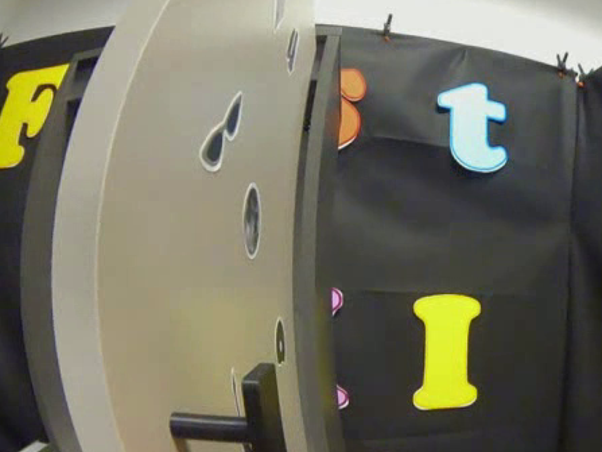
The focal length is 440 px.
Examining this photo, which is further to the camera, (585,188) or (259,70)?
(585,188)

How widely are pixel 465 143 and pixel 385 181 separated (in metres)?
0.238

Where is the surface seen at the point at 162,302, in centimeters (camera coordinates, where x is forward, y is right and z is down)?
(13.0, -4.5, 2.5)

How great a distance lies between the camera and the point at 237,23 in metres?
0.176

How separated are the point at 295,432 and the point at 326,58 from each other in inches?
17.33

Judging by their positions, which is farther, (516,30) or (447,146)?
(516,30)

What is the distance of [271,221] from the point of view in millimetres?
317

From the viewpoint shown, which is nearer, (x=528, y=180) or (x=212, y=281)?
(x=212, y=281)

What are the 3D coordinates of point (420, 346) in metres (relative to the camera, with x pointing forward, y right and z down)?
(0.921, 0.262, 0.311)

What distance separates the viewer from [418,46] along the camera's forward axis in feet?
3.495

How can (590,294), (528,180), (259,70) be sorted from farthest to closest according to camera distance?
(528,180), (590,294), (259,70)

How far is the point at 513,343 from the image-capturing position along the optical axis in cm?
93.7

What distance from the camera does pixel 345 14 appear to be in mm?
1101

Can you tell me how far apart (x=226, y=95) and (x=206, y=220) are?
6.2cm

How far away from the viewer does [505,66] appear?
42.12 inches

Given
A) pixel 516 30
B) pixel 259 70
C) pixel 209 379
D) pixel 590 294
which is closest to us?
pixel 209 379

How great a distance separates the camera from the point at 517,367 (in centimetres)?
92.6

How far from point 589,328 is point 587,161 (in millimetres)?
517

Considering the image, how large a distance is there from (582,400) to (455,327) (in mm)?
408

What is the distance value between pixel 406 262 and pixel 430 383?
1.077 feet

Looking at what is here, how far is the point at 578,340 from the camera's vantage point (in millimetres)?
887

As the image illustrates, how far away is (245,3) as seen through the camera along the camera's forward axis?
17.9cm

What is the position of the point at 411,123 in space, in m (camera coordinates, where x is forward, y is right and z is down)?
(1.011, 0.254, -0.286)
